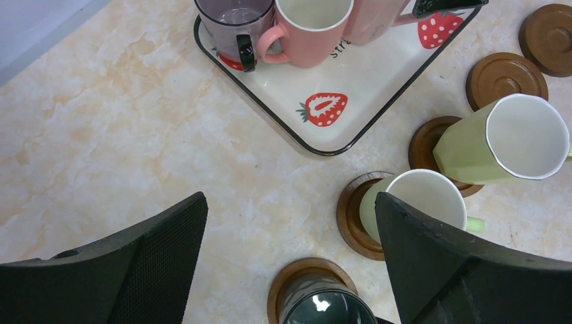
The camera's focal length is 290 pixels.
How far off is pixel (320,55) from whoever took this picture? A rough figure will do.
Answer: 14 inches
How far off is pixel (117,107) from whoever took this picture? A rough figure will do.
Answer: 15 inches
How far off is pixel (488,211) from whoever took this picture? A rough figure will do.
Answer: 15 inches
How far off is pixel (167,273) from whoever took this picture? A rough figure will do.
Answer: 4 inches
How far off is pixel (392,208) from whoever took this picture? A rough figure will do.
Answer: 5 inches
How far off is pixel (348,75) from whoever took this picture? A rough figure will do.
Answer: 16 inches
